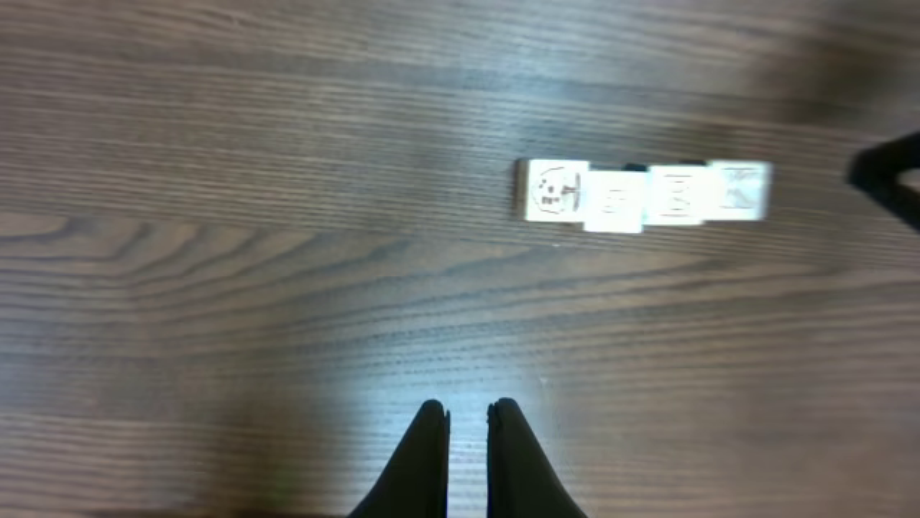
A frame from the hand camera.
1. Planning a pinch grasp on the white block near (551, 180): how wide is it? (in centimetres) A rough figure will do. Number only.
3
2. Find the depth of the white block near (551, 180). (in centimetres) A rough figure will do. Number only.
23
